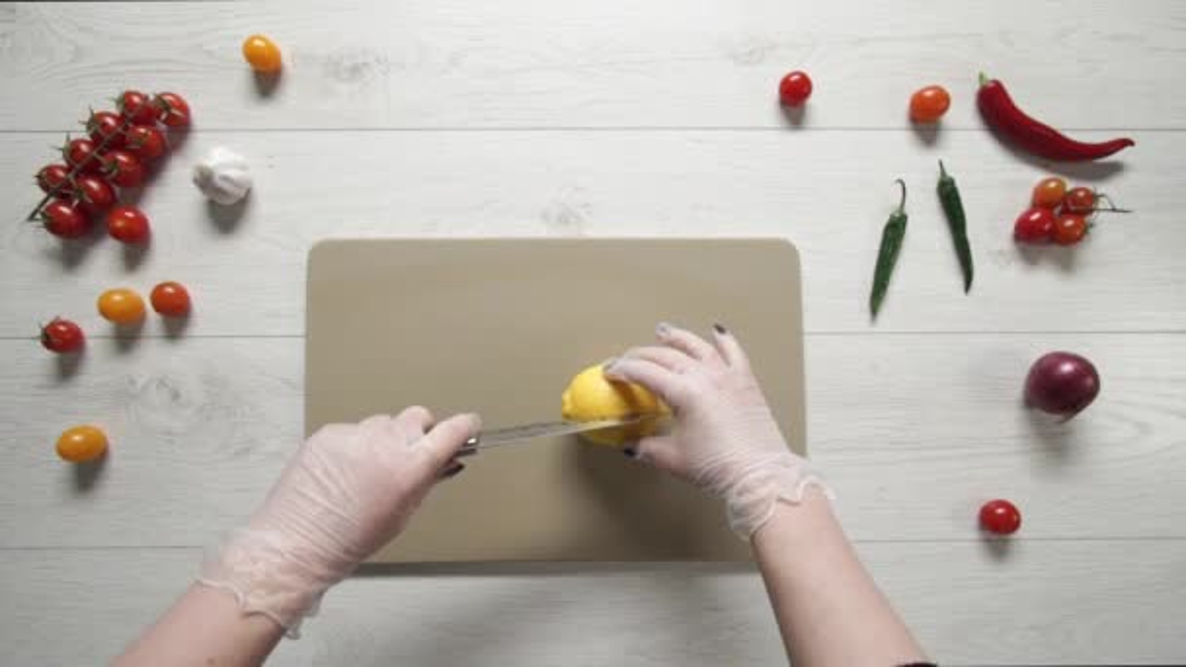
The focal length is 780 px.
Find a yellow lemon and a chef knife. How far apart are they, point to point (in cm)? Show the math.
Yellow lemon: at (609, 406), depth ≈ 52.8 cm
Chef knife: at (539, 431), depth ≈ 53.4 cm
Gap in the image plane ≈ 5.1 cm
Depth gap = 53.4 − 52.8 = 0.6 cm
Distance = √(gap in the image plane² + depth gap²) = √(5.1² + 0.6²) = 5.1 cm
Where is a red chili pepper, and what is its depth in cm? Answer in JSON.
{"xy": [1036, 129], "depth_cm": 61.8}
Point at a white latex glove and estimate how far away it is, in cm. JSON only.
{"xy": [334, 510], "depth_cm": 48.0}
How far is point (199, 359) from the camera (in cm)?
60.5
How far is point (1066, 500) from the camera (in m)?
0.61
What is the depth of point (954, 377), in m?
0.62
